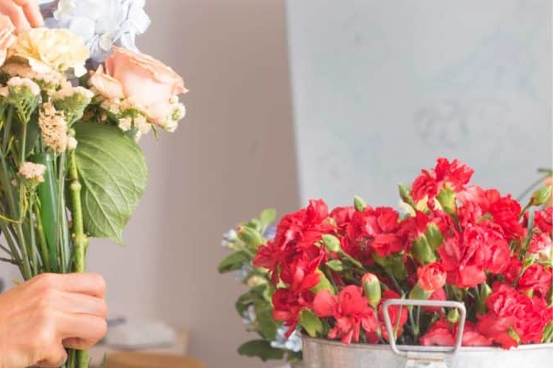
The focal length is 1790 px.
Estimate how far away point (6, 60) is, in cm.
136.6
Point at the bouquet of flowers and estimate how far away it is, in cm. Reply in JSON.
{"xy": [50, 225], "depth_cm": 141.6}
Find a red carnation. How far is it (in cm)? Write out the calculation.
Pixel: (296, 240)
Opposite edges: (263, 267), (329, 209)
Apparent span = √((329 − 263)² + (267 − 209)²) = 88 px
Physical span ≈ 6.5 cm
Depth = focal length × physical span / apparent span = 1790 × 6.5 / 88 = 132.2 cm
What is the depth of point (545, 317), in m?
1.253
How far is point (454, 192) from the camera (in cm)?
131.0
